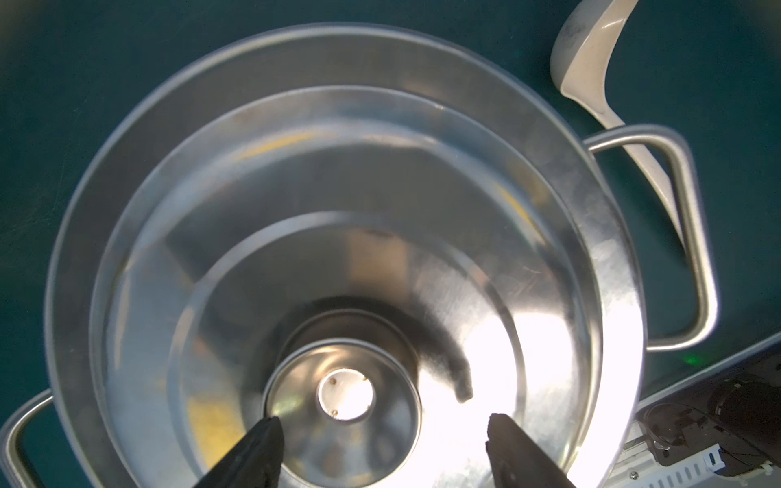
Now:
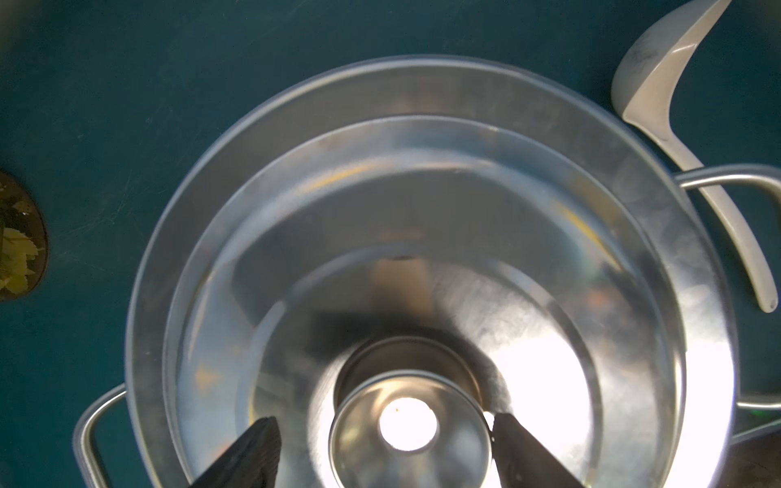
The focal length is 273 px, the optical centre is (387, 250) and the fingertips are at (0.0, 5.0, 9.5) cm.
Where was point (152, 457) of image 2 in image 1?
[90, 458]
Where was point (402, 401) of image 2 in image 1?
[341, 372]
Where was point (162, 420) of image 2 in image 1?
[96, 420]
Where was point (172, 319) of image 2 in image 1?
[95, 313]
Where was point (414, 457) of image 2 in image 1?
[351, 426]
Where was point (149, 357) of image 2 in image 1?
[74, 354]
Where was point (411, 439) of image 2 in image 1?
[348, 409]
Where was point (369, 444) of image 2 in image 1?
[307, 414]
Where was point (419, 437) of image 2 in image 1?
[356, 407]
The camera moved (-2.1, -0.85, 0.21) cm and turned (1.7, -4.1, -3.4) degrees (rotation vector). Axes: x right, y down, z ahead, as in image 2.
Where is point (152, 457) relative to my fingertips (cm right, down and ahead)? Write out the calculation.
Match in image 1: (90, 458)
Lens distortion: small
With the camera's turn undone = (90, 458) rotated by (-1.7, 4.1, 3.4) degrees = (113, 439)
Disparity in x = 113 - 152 = -39 px
Pixels from centre = 113 - 387 = -274 px
Depth = (focal length * move right - pixels from centre * move ahead) / disparity = (273 * (-2.1) - (-274) * 0.21) / (-39) = (-573.3 - (-57.54)) / (-39) = -515.76 / (-39) = 13.2 cm
Right of the camera ~ -11.4 cm
Down from the camera ~ 9.4 cm
Offset = (right, down, depth) - fingertips = (-11.4, 9.4, 13.2) - (0.0, 5.0, 9.5) = (-11.4, 4.4, 3.7) cm
Between the fingers? no
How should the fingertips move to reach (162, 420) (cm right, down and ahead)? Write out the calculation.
Match in image 1: (96, 420)
Lens distortion: small
With the camera's turn undone = (96, 420) rotated by (-1.7, 4.1, 3.4) degrees = (121, 403)
Disparity in x = 121 - 162 = -41 px
Pixels from centre = 121 - 387 = -266 px
Depth = (focal length * move right - pixels from centre * move ahead) / disparity = (273 * (-2.1) - (-266) * 0.21) / (-41) = (-573.3 - (-55.86)) / (-41) = -517.44 / (-41) = 12.6 cm
Right of the camera ~ -10.4 cm
Down from the camera ~ 7.4 cm
Offset = (right, down, depth) - fingertips = (-10.4, 7.4, 12.6) - (0.0, 5.0, 9.5) = (-10.4, 2.4, 3.1) cm
Between the fingers? no
